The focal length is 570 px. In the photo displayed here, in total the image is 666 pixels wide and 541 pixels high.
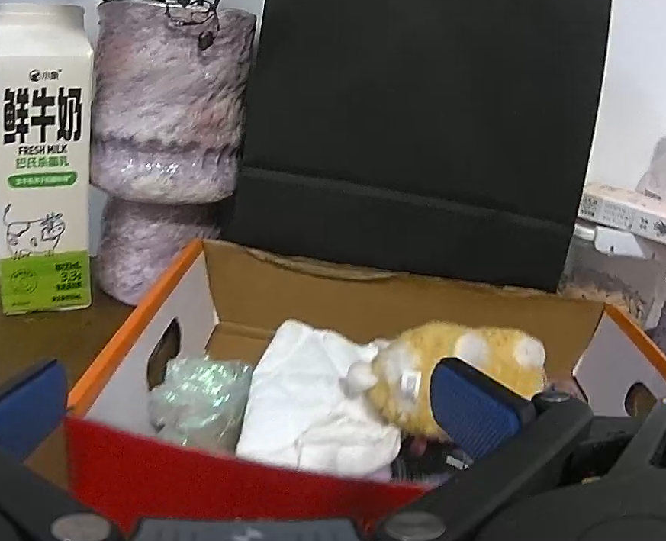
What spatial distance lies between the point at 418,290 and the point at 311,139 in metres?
0.134

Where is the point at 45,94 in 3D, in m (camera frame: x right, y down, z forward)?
(-0.196, -0.120, 0.343)

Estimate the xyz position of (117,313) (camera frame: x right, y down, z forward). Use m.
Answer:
(-0.168, 0.035, 0.425)

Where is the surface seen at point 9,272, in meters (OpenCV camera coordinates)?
(-0.238, 0.005, 0.374)

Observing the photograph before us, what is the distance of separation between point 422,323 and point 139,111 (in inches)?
10.13

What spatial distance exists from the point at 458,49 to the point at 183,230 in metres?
0.243

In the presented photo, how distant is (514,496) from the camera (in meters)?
0.073

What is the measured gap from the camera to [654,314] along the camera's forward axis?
483mm

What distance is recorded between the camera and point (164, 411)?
0.844 ft

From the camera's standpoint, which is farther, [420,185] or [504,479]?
[420,185]

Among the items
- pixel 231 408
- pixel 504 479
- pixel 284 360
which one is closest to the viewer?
pixel 504 479

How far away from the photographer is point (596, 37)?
0.351 meters

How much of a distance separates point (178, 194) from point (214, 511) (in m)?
0.249

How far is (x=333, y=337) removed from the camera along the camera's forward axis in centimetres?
30.4

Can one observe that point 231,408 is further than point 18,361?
No

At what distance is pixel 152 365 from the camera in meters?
0.293

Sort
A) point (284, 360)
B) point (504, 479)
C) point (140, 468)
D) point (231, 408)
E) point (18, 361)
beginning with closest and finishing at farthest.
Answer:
point (504, 479) < point (140, 468) < point (231, 408) < point (284, 360) < point (18, 361)

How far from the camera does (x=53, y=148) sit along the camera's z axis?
1.183ft

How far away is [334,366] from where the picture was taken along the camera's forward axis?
28.4 cm

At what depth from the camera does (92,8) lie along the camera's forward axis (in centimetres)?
46.1

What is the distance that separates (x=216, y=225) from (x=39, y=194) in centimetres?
13.8

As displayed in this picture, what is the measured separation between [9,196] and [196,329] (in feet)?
0.540
